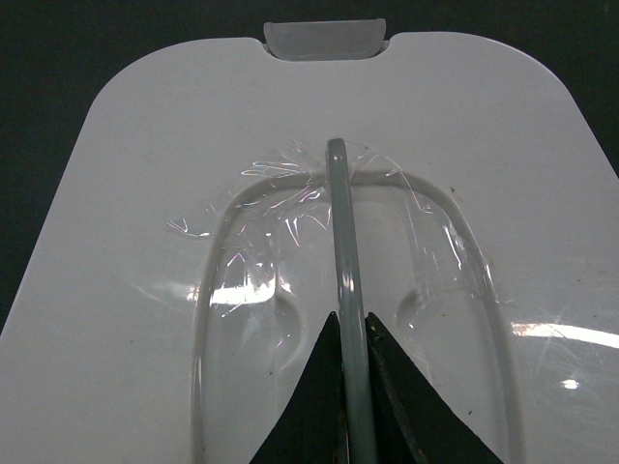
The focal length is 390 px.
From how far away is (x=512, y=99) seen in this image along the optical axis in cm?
17.4

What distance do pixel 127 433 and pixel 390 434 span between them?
8.4 centimetres

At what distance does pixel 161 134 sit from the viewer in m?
0.168

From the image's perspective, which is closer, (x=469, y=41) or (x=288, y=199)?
(x=288, y=199)

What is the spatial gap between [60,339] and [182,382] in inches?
1.73

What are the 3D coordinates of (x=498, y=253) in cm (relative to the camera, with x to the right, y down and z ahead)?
(6.3, 0.5, 13.3)

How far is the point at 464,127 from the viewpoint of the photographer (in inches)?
6.49

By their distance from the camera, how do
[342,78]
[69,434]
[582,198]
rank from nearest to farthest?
[69,434] < [582,198] < [342,78]

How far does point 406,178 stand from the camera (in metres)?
0.151

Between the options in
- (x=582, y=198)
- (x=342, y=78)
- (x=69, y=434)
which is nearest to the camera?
(x=69, y=434)

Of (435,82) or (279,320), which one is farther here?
(435,82)

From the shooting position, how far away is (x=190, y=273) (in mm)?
134

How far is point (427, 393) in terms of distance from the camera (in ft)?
0.224

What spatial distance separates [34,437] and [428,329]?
0.395 ft

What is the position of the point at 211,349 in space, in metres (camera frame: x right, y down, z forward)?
(-0.032, 0.034, 0.121)

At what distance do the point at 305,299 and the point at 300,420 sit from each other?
0.063 metres

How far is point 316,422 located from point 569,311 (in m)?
0.100

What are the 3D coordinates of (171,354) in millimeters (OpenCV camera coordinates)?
(-45, 36, 121)

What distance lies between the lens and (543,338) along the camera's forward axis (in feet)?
0.387

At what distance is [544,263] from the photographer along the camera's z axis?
131 millimetres

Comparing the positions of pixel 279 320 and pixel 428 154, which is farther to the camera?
pixel 428 154

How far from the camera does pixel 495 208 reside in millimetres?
143

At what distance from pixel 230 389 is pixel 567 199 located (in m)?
0.137
